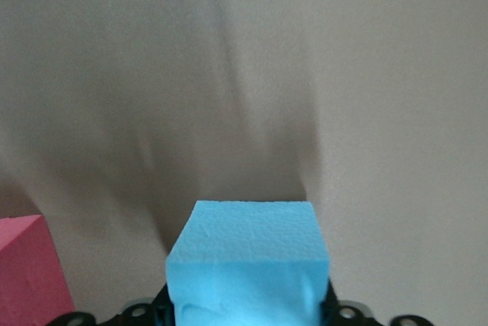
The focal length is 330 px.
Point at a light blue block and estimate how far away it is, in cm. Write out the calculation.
Position in the image: (247, 263)
Edge pixels: (168, 285), (326, 285)
Apparent size = 326 - 168 = 158 px
Actual size ~ 6.0 cm
Distance = focal length * actual size / apparent size = 330 * 6.0 / 158 = 12.5 cm
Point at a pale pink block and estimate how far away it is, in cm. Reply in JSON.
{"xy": [34, 292], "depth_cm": 14.4}
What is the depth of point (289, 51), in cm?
15.0
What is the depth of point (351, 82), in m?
0.159
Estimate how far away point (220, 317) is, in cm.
12.6
